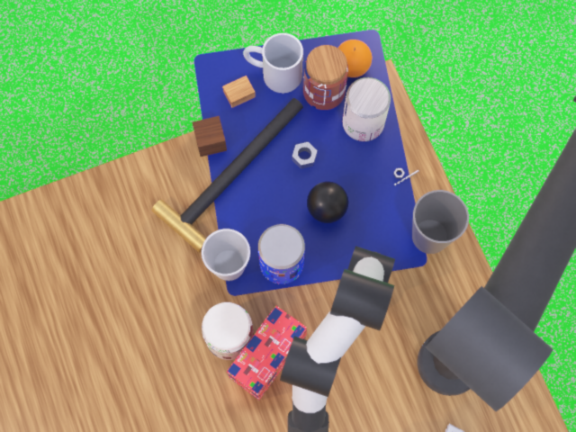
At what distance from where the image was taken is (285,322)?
145.7 centimetres

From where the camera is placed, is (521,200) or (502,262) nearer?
(502,262)

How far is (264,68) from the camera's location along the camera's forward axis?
162.2 cm

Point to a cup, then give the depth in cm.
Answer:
(226, 254), 156.9 cm

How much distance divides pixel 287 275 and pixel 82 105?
1.063m

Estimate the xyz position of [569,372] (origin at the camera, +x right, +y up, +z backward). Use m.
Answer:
(0.653, -0.362, -2.153)

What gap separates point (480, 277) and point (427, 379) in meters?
0.205

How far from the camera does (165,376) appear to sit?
151.3 centimetres

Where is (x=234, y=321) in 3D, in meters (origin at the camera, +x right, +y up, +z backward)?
(-0.083, -0.164, -1.440)

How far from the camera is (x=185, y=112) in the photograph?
7.691ft

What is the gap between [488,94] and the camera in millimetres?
2362

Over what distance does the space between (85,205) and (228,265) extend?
0.271 m

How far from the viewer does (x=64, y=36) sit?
2408mm

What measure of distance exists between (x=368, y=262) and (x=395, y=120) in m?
0.415

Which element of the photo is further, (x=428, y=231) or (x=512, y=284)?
(x=428, y=231)

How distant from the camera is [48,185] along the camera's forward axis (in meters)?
1.611

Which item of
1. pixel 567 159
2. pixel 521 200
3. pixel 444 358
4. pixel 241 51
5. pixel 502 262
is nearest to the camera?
pixel 444 358

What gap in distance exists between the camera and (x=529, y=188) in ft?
7.503

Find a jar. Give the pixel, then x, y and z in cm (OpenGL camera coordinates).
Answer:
(325, 77), at (6.2, 23.0, -154.4)
